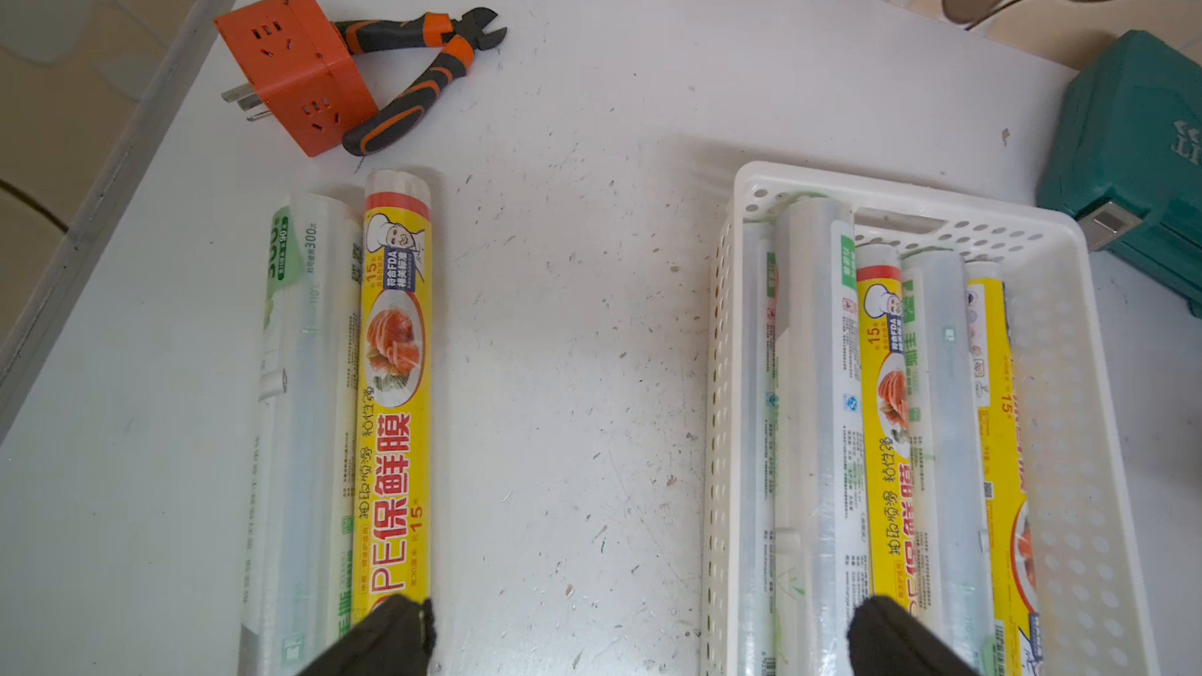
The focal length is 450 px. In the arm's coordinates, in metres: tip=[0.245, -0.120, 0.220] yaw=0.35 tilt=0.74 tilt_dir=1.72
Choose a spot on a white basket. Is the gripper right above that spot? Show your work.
White basket: at (1099, 646)
Going straight down, the gripper lands at: (582, 529)
Gap right in the picture ≈ 0.311 m
Gap up in the picture ≈ -0.064 m
Picture right, in the arm's axes = (cos(yaw), sin(yaw)) = (cos(0.35), sin(0.35)) = (0.939, 0.343)
Picture up, in the arm's axes = (-sin(yaw), cos(yaw)) = (-0.343, 0.939)
Move = gap right · picture right + gap up · picture up = 0.311 · (0.939, 0.343) + (-0.064) · (-0.343, 0.939) = (0.314, 0.047) m
Goal = tip + move = (0.245, -0.120) + (0.314, 0.047) = (0.559, -0.073) m
Distance to move = √(0.314² + 0.047²) = 0.317 m
Lined up (within 0.02 m)? 0.317 ≥ 0.02, so no
